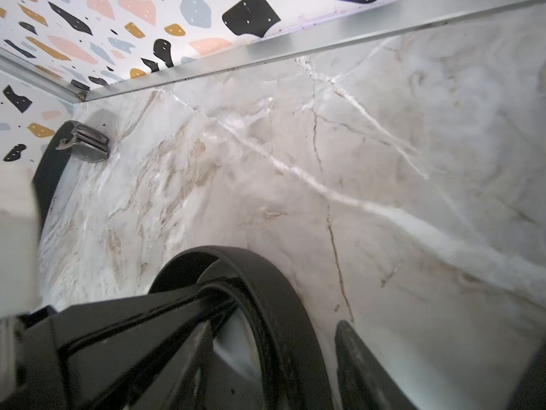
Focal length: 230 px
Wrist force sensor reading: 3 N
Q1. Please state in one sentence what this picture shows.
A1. The picture shows a close view of a grey marble-patterned surface with a curved black object in the foreground and a metal clip on a black strap near the left edge.

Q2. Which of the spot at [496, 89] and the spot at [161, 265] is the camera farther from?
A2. The spot at [161, 265]

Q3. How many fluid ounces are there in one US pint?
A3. 16 US fluid ounces

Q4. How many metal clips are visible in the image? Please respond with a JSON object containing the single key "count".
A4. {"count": 1}

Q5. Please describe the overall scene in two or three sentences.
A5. A grey, marble-patterned surface with white and brown veins fills most of the view, bordered by a metallic strip and a white speckled pattern with multicoloured chips. A curved black object and dark gripper parts occupy the lower portion of the image. A metal clip attached to a black band lies towards the left.

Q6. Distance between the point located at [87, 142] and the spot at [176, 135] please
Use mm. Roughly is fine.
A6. 167 millimetres

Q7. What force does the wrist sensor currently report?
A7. 3 N

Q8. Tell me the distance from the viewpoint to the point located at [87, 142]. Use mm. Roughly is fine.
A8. 313 millimetres

